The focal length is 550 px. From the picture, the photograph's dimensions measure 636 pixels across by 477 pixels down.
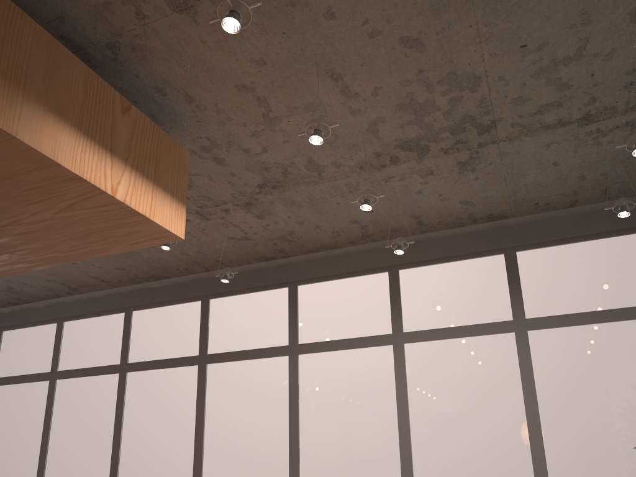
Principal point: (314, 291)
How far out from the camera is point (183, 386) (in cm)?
559

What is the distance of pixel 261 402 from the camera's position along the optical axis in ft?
17.0

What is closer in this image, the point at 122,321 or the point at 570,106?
the point at 570,106

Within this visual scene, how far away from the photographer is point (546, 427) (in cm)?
419

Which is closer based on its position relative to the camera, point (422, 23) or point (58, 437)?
point (422, 23)

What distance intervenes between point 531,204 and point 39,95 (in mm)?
3674

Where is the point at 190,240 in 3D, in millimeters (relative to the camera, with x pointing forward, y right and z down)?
(5094, -1143, -475)

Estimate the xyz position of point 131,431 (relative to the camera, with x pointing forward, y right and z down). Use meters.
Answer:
(5.69, -1.90, 1.45)

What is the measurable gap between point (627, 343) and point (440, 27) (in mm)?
2820

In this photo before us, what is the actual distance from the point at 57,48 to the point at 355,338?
333 centimetres

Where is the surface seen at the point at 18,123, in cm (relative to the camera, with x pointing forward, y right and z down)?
(220, -118, -67)

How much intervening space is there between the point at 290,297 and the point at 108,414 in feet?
7.82

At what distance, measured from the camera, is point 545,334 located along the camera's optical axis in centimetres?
438

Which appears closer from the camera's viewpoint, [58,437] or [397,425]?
[397,425]

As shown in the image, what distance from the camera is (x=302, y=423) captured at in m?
4.97

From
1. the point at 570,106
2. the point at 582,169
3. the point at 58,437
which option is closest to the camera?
the point at 570,106

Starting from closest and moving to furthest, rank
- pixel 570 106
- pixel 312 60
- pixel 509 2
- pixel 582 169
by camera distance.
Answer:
pixel 509 2 → pixel 312 60 → pixel 570 106 → pixel 582 169

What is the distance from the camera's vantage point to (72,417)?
19.9ft

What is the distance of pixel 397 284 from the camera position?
498 centimetres

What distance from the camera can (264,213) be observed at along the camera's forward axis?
15.0 feet

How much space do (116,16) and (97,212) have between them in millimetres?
940

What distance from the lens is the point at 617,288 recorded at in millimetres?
4264

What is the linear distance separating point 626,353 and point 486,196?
158 centimetres
